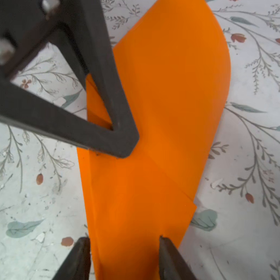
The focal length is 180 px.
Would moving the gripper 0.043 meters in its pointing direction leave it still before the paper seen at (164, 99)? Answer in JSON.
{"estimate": true}

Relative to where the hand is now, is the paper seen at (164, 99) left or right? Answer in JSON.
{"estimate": "right"}

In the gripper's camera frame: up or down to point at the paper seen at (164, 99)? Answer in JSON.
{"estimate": "up"}

